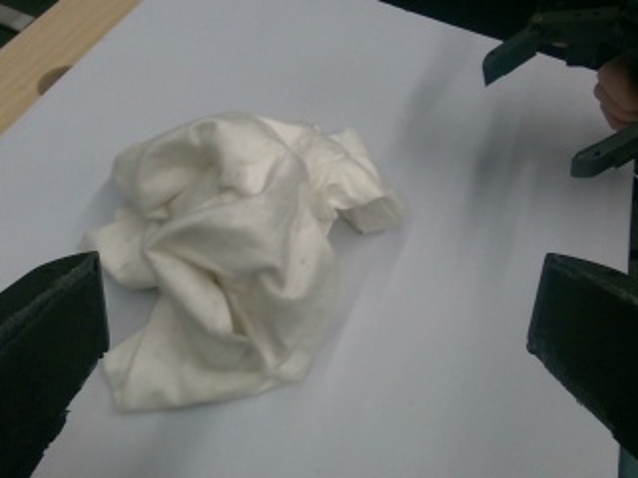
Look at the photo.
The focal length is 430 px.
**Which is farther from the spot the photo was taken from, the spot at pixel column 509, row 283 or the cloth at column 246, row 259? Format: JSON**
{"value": "spot at pixel column 509, row 283"}

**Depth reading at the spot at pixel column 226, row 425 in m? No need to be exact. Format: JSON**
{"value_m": 0.26}

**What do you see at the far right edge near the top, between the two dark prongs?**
Part of a person's hand

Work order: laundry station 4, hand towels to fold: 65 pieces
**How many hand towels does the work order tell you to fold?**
65 pieces

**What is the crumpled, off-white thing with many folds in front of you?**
It is a piece of cloth, bunched up on the surface.

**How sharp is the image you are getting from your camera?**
It is somewhat soft and grainy, without crisp fine detail.

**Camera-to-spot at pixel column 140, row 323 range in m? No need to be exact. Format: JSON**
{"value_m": 0.28}

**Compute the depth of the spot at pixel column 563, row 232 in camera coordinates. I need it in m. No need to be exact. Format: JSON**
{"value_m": 0.37}

